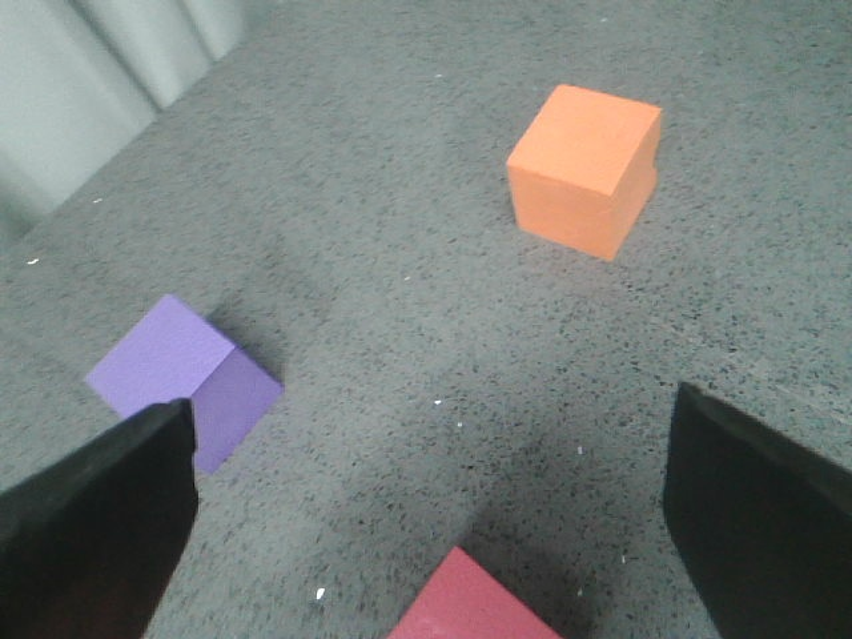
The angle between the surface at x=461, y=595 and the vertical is 89°.
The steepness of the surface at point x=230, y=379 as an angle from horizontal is 90°.
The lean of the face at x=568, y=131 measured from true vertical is 89°.
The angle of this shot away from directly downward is 30°.
